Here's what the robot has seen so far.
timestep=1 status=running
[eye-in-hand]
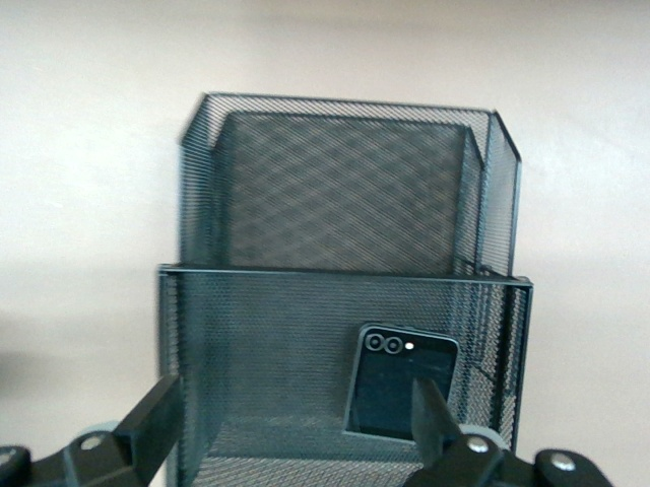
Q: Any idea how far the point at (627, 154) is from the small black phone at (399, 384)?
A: 34.5 cm.
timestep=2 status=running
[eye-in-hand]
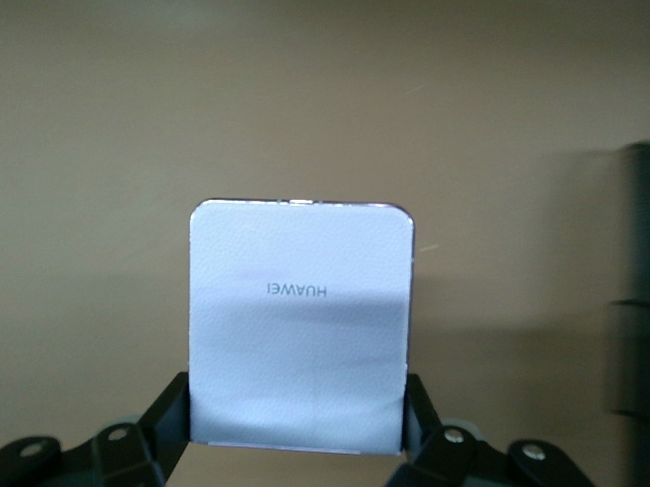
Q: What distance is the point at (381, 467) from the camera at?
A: 30.4 cm.
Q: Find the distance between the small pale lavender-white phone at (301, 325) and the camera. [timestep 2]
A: 13.1 cm.
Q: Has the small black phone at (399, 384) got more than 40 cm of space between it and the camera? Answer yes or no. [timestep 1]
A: No.
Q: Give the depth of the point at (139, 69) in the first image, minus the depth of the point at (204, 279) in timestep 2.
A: 25.4 cm.
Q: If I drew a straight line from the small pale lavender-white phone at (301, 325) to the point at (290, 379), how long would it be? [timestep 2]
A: 1.9 cm.
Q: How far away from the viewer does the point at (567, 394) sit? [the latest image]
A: 31.2 cm.
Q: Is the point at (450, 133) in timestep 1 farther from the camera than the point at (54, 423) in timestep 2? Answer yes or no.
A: Yes.
